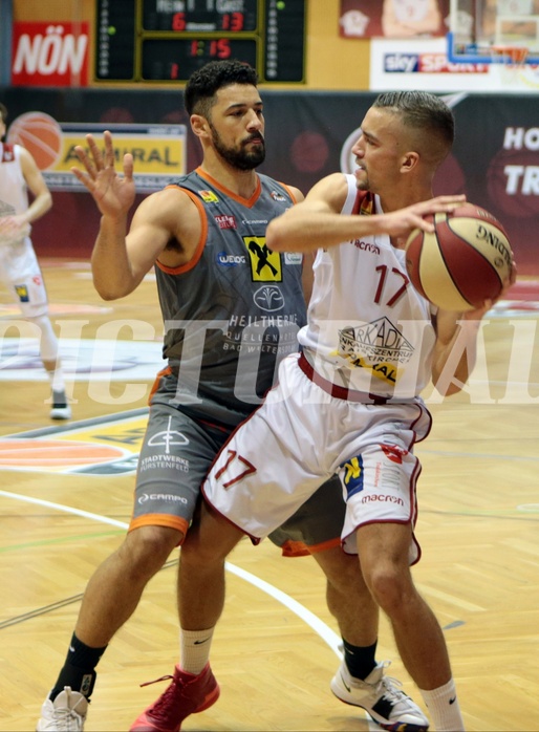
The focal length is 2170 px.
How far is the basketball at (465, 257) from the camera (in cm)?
570.7
